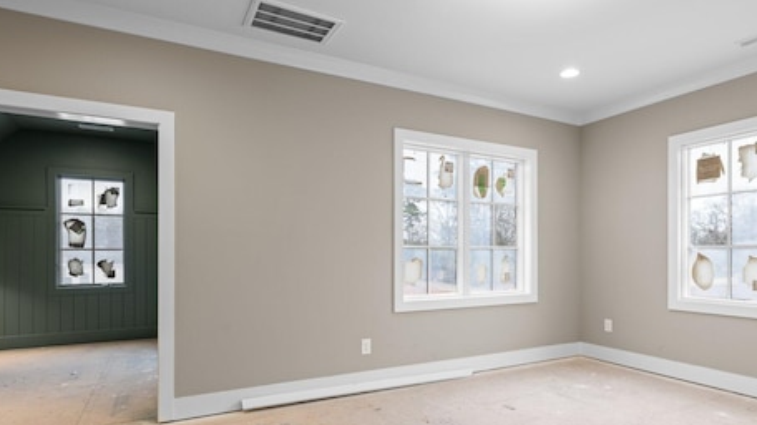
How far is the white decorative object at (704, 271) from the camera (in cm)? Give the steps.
Endpoints: (702, 253), (702, 290)
Physical size ≈ 34.2 cm
Size in the image = 290 - 253 = 37 px
Focal length ≈ 450 px
Distance from the camera = focal length * physical size / size in the image = 450 * 34.2 / 37 = 415.9 cm
